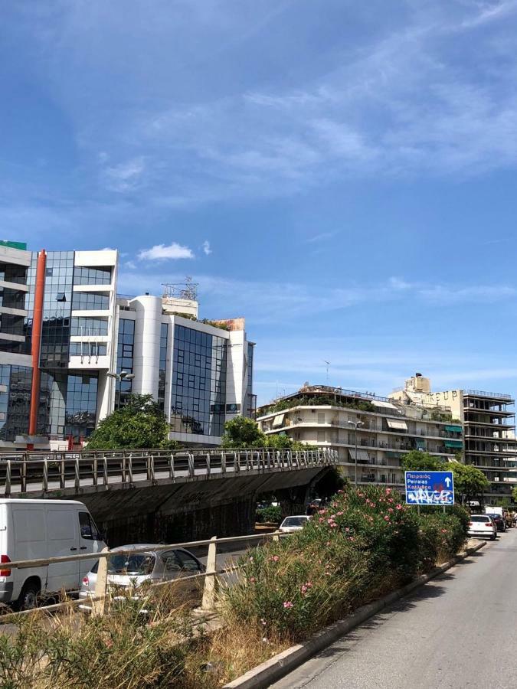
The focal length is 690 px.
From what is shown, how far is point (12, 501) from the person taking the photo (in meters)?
12.3

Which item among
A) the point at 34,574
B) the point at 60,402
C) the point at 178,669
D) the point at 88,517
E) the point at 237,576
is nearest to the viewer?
the point at 178,669

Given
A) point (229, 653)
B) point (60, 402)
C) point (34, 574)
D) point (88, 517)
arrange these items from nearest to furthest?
point (229, 653), point (34, 574), point (88, 517), point (60, 402)

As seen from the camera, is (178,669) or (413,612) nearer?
(178,669)

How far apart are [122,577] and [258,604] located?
6.50 ft

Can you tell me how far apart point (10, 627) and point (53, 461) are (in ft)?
61.2

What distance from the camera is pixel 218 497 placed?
3731cm

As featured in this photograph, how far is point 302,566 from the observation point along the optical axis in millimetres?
9562

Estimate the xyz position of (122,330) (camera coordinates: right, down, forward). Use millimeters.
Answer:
(-15568, -1627, 79000)

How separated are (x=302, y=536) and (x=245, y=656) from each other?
4222mm

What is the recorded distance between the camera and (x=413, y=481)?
3002 cm

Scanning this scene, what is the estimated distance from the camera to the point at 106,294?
7694 cm

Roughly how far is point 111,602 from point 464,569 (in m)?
18.7

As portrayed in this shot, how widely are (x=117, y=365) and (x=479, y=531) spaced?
153ft

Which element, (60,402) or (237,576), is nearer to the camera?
(237,576)

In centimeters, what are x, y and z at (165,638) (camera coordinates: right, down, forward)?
(-77, 242, 565)

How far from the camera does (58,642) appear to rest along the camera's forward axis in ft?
16.3

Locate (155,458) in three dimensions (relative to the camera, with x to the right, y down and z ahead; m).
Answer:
(-4.90, 5.47, 32.88)

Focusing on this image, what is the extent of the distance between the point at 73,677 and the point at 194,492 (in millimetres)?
28791

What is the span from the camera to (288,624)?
335 inches

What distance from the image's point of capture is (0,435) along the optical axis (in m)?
68.3

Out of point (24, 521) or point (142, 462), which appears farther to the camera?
point (142, 462)

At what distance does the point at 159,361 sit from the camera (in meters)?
79.3
